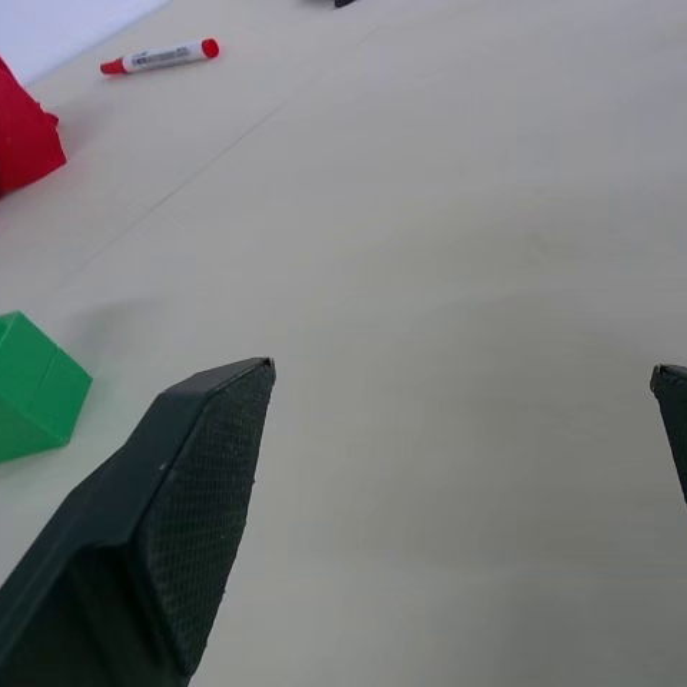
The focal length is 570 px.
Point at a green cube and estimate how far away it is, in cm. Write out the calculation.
Location: (26, 387)
Edge pixels: (29, 319), (29, 452)
Size in pixels = 452 - 319 = 133 px
Physical size ≈ 5.0 cm
Distance from the camera = focal length * physical size / size in pixels = 570 * 5.0 / 133 = 21.4 cm
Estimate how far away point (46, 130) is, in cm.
38.5
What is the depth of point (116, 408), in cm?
21.1
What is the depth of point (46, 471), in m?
0.197
